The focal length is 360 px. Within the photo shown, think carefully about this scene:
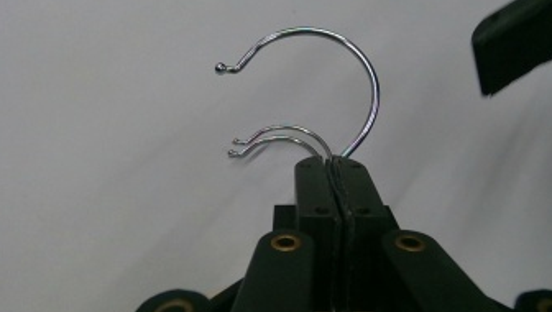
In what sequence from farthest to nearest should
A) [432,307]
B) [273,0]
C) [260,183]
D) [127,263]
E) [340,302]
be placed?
[273,0] → [260,183] → [127,263] → [340,302] → [432,307]

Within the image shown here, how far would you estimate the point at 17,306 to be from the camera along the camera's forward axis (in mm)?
152

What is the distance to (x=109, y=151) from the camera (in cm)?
20.0

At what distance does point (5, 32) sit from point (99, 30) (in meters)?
0.06

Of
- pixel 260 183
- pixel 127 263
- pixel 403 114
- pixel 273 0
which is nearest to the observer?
pixel 127 263

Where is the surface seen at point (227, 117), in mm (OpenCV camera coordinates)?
(-29, -23, 215)

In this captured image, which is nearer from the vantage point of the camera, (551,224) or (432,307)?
(432,307)

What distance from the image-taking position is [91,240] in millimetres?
169

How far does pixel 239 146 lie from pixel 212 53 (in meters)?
0.08

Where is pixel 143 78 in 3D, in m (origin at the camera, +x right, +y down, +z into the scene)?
(-0.085, -0.050, 0.234)

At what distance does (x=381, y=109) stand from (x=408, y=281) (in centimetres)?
17.3

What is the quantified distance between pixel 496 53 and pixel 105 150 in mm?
189

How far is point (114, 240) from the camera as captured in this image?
169 mm

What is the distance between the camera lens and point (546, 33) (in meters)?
0.11

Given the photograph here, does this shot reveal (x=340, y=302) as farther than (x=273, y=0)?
No

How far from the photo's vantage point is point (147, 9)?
278mm

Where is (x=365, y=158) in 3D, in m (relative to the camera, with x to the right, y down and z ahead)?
(0.050, 0.001, 0.197)

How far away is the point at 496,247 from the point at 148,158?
0.18 m

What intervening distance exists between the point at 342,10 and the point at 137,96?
167 mm

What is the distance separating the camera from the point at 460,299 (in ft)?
0.18

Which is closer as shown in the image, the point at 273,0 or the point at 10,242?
the point at 10,242

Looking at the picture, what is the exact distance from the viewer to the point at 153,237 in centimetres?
17.0

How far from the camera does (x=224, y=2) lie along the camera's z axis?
0.28 metres
